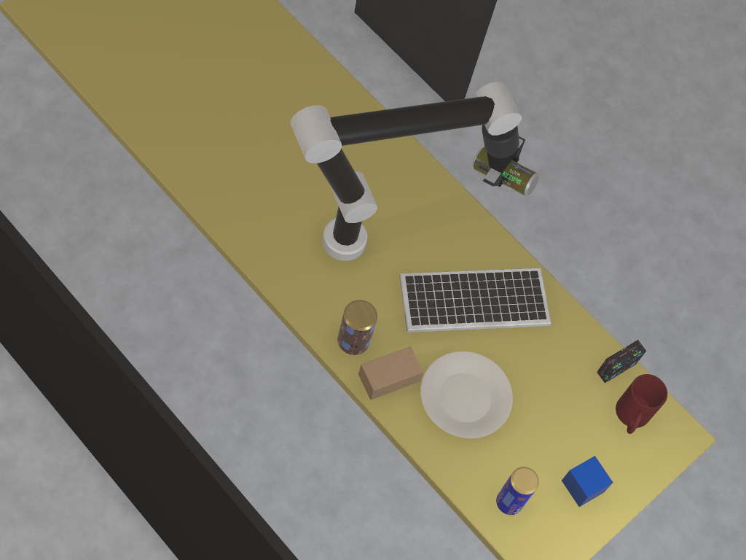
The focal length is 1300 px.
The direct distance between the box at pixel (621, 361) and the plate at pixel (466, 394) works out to thirty-two centimetres.
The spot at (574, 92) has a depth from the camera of three hundred eighty centimetres.
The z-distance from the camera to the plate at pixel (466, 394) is two hundred fifty-nine centimetres.
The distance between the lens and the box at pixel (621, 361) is two hundred sixty centimetres.
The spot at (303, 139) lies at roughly two hundred twenty-seven centimetres from the camera.
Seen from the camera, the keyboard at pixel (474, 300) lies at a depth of two hundred sixty-eight centimetres.
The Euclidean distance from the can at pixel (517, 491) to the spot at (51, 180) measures one hundred sixty-seven centimetres.
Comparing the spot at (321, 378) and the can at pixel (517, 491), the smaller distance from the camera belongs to the can at pixel (517, 491).
